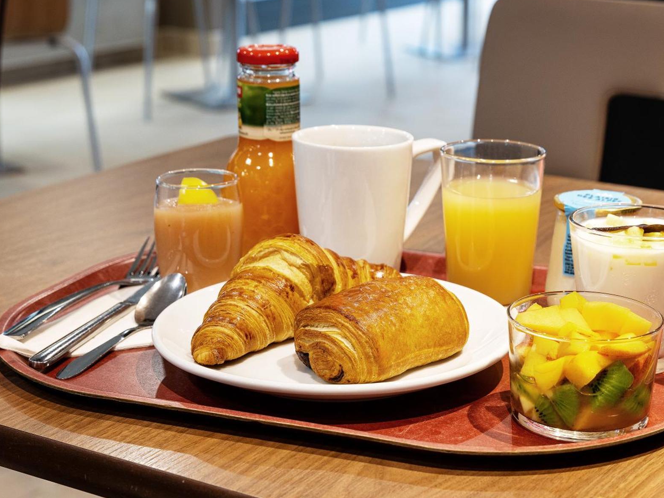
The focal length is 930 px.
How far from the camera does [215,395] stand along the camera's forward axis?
21.8 inches

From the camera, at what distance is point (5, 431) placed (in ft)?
1.72

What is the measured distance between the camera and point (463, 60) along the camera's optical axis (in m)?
5.52

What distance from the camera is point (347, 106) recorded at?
13.9ft

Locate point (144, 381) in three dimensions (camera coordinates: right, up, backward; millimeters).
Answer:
(-115, -81, -574)

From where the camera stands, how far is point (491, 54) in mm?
1315

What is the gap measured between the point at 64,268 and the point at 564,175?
0.75 metres

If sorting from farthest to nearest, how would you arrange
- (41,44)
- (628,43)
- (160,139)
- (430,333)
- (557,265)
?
(41,44) > (160,139) > (628,43) > (557,265) > (430,333)

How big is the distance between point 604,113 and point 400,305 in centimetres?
81

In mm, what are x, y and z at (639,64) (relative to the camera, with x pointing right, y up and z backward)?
(407, 244, -1216)

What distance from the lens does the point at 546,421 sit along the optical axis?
0.49m

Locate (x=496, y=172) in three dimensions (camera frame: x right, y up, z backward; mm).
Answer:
(126, 59, -704)

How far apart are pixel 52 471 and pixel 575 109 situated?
95 centimetres

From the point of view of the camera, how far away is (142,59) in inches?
210

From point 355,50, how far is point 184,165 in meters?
4.75

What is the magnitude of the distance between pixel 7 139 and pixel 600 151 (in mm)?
3012

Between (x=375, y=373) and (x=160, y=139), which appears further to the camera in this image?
(x=160, y=139)

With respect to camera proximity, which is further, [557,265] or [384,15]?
[384,15]

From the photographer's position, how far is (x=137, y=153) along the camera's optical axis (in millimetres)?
3583

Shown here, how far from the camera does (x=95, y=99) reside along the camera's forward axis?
14.6 feet

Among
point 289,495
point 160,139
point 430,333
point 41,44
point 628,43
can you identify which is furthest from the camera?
point 41,44

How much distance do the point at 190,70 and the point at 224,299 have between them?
15.6 ft

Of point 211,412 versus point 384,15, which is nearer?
point 211,412
